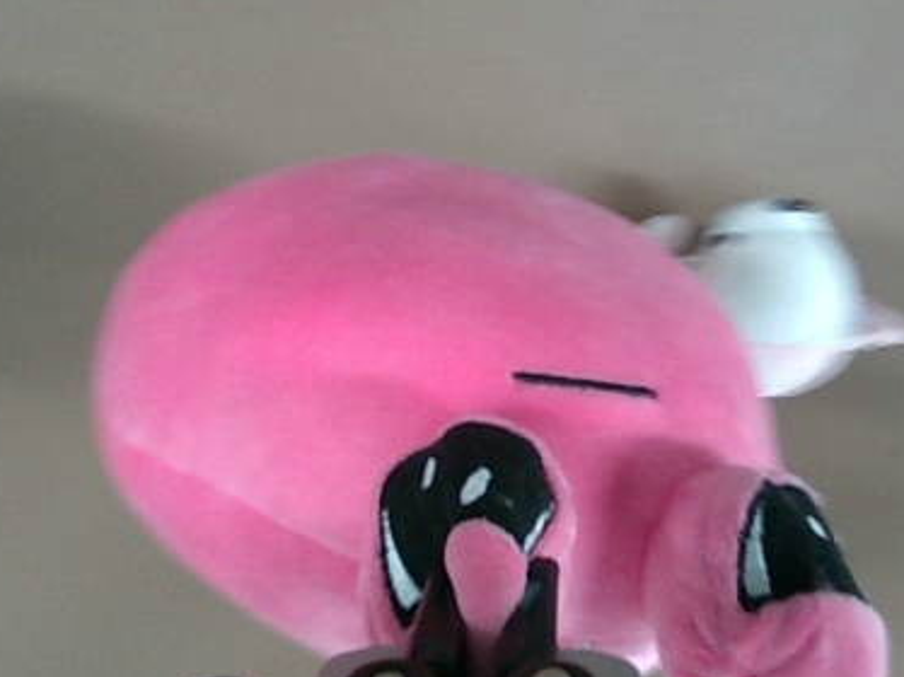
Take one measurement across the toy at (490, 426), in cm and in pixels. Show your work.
Actual span: about 16.2 cm
Edge pixels: (96, 356), (801, 482)
Apparent span = sqrt((801 - 96)^2 + (482 - 356)^2) = 716 px
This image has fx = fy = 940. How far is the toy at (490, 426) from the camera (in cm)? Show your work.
Distance = focal length * actual span / apparent span = 940 * 16.2 / 716 = 21.3 cm
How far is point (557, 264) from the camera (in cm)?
22.4
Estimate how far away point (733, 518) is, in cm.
19.1
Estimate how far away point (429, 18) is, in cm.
55.5
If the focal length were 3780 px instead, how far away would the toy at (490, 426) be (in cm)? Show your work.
Distance = focal length * actual span / apparent span = 3780 * 16.2 / 716 = 85.5 cm
